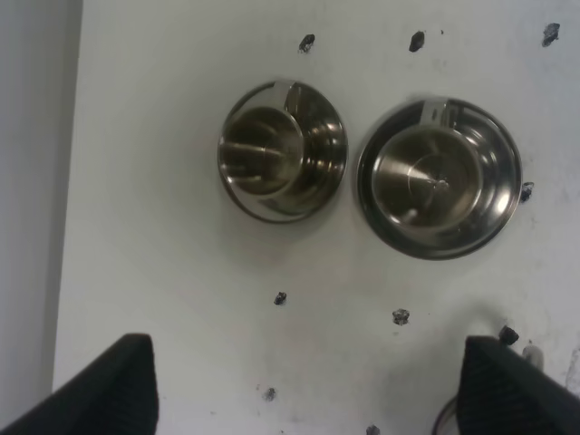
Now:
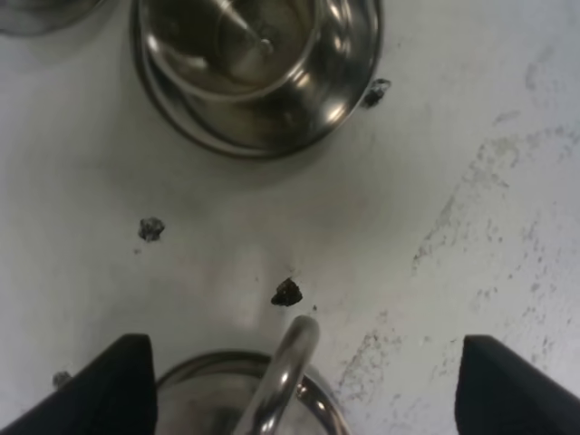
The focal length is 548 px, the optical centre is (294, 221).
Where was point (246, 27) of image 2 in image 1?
[427, 178]
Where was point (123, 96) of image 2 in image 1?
[361, 239]
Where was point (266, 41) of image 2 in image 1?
[442, 181]
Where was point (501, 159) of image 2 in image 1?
out of view
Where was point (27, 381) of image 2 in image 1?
out of view
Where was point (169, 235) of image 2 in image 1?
[413, 317]
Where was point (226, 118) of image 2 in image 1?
[432, 236]
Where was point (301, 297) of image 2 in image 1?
[518, 336]
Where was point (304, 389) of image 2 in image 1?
hidden
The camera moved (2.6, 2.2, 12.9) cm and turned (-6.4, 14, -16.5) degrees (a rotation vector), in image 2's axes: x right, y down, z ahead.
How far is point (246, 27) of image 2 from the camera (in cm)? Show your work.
In image 1: (427, 178)
Lens distortion: small
Without the rotation = (427, 178) rotated by (6.4, -14, 16.5) degrees = (308, 139)
Disparity in y = 139 - 27 = 112 px
Pixels from centre = 139 - 221 = -82 px
Depth = (focal length * move down - pixels from centre * move ahead) / disparity = (548 * 2.2 - (-82) * 12.9) / 112 = (1205.6 - (-1057.8)) / 112 = 2263.4 / 112 = 20.2 cm
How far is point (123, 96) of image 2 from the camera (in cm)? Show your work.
In image 1: (361, 239)
Lens distortion: small
Without the rotation = (361, 239) rotated by (6.4, -14, 16.5) degrees = (229, 177)
Disparity in x = 229 - 123 = 106 px
Pixels from centre = 229 - 294 = -65 px
Depth = (focal length * move right - pixels from centre * move ahead) / disparity = (548 * 2.6 - (-65) * 12.9) / 106 = (1424.8 - (-838.5)) / 106 = 2263.3 / 106 = 21.4 cm
